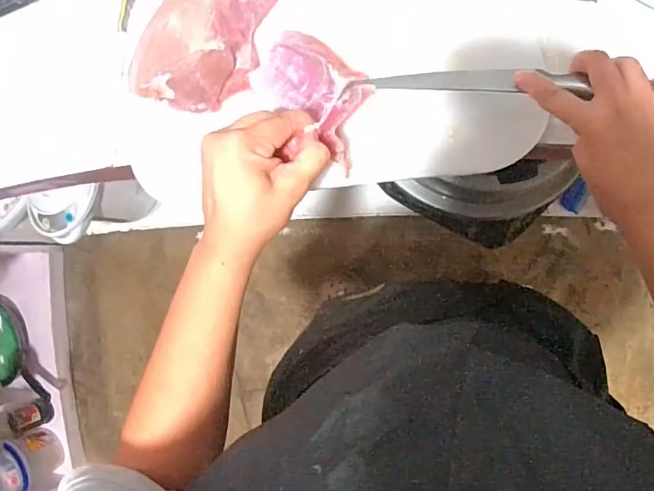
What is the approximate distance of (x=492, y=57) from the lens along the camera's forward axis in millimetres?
387

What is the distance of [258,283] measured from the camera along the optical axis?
4.700 feet

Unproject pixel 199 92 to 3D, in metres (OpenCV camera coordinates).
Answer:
(-0.108, -0.129, 0.403)

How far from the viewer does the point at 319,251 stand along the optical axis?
1365mm

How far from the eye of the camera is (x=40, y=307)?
52.79 inches

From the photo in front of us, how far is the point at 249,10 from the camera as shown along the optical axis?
0.41 metres

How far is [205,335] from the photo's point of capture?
1.087 feet

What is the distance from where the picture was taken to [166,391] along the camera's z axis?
0.32 meters

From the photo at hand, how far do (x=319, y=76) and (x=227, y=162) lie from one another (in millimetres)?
123

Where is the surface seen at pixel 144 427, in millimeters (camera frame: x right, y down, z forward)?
(-127, 119, 314)

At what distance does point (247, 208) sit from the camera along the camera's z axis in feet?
1.07

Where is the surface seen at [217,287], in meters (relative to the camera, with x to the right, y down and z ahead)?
(-0.073, 0.027, 0.332)

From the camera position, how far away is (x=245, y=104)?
0.42 meters
